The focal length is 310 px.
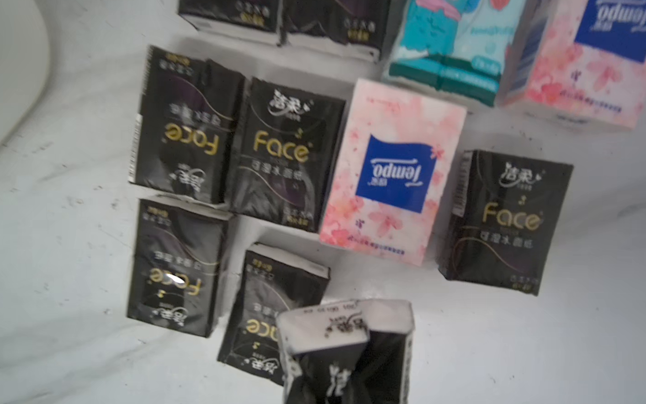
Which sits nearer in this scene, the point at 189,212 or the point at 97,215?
the point at 189,212

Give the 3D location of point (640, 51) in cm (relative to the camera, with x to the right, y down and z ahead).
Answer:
(13.8, -6.0, 13.3)

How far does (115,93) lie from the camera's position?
0.175m

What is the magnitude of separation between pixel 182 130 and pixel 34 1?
10.9 centimetres

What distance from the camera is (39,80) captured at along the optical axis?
0.173 m

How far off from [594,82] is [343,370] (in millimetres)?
155

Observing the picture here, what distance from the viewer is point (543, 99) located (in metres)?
0.137

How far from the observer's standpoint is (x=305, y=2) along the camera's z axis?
14.3cm

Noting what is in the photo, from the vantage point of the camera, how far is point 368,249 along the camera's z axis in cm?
14.8

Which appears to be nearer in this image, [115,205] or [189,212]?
[189,212]

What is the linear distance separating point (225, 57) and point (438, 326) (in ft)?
0.613

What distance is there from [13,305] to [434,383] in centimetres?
26.4

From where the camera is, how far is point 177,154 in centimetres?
15.4

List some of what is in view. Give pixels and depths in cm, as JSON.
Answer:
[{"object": "pink pack", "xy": [392, 170], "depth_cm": 14.3}, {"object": "black pack", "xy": [261, 316], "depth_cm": 15.8}]

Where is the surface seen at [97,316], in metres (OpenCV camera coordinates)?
(-0.140, 0.066, 0.190)

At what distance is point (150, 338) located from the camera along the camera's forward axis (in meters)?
0.190

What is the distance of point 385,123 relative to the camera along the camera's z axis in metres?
0.142
